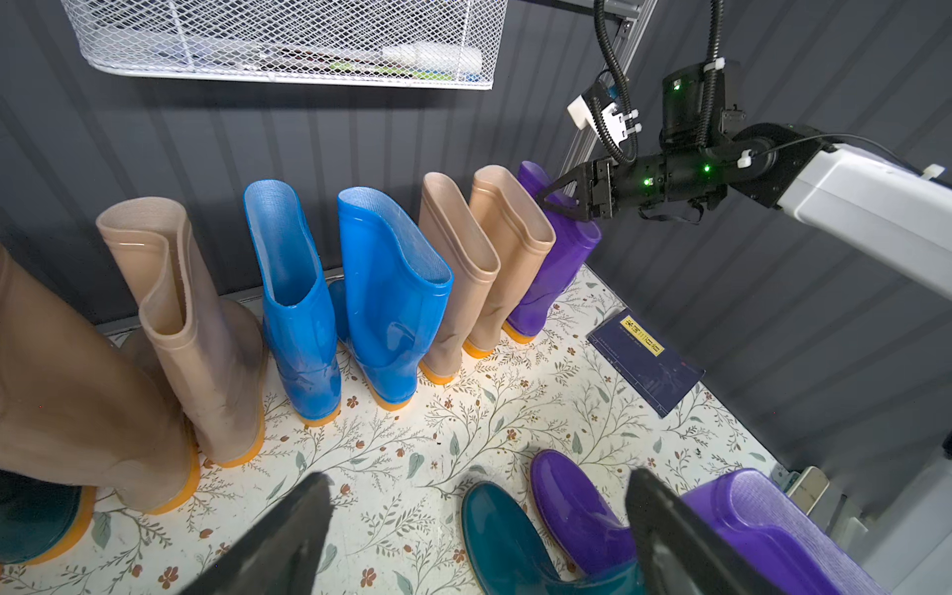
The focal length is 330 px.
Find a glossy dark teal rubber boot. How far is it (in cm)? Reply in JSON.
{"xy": [513, 568], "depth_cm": 35.1}
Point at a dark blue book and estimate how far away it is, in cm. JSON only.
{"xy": [656, 370], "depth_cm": 63.9}
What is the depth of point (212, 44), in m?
0.28
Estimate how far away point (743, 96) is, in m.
0.55
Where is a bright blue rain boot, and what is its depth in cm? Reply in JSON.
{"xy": [299, 311], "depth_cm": 26.4}
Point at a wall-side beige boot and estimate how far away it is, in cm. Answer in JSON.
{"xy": [203, 331], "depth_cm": 25.4}
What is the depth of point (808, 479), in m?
0.52
